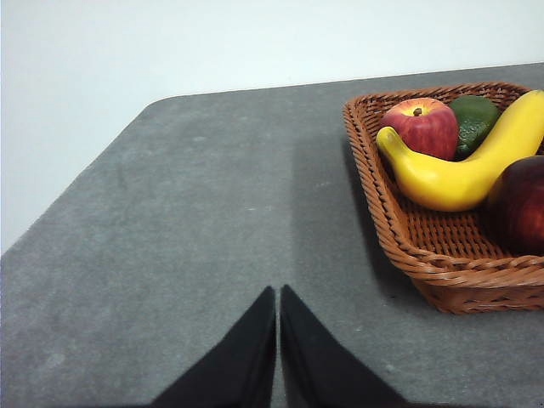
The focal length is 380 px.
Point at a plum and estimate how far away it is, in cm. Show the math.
Position in the image: (520, 205)
Endpoints: (515, 162), (515, 252)
Apparent size = 252 - 162 = 90 px
True size ≈ 6.3 cm
Depth = focal length * true size / apparent size = 380 * 6.3 / 90 = 26.6 cm
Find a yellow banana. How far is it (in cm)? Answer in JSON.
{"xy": [459, 170], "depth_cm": 29.9}
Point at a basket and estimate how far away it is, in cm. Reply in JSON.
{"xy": [408, 246], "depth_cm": 21.5}
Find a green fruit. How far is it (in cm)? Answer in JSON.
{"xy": [475, 119], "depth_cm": 36.1}
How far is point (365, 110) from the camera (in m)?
0.427
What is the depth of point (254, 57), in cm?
67.8
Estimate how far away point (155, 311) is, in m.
0.279
